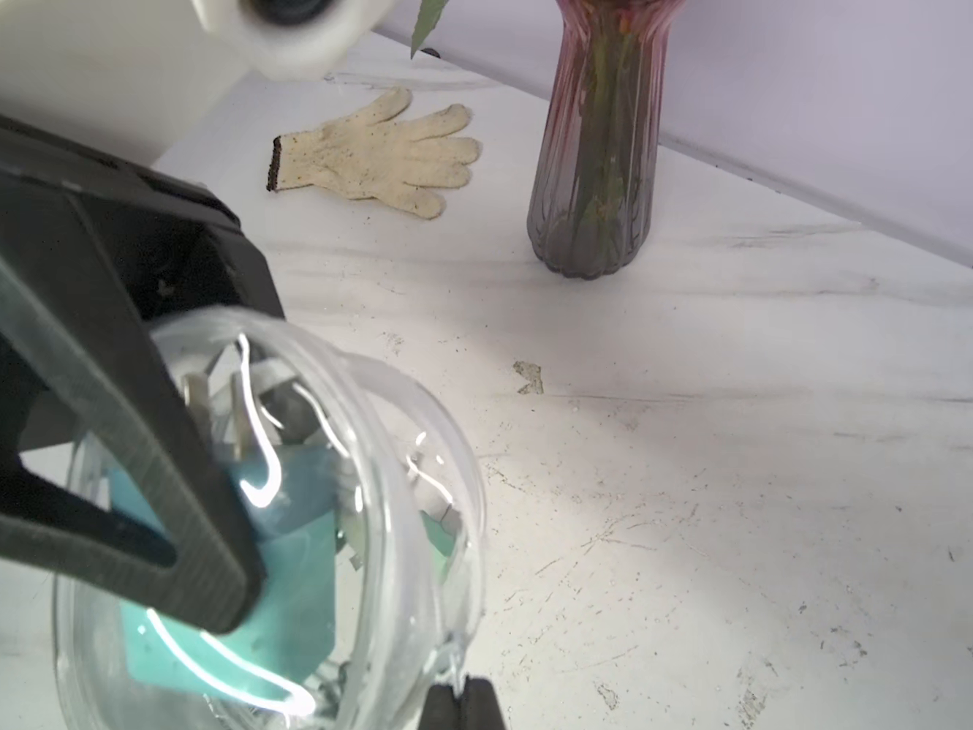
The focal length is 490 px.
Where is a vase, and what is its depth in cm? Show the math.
Pixel: (593, 187)
Opposite edges: (546, 127), (657, 143)
Size in pixels = √((657 - 546)² + (143 - 127)²) = 112 px
Real size ≈ 7.7 cm
Distance from the camera = focal length × real size / size in pixels = 490 × 7.7 / 112 = 33.7 cm
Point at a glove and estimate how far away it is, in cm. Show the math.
Pixel: (369, 156)
Opposite edges: (298, 132), (468, 163)
Size in pixels = √((468 - 298)² + (163 - 132)²) = 173 px
Real size ≈ 19.2 cm
Distance from the camera = focal length × real size / size in pixels = 490 × 19.2 / 173 = 54.4 cm
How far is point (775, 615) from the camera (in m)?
0.32
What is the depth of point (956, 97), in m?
0.36
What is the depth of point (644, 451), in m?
0.37
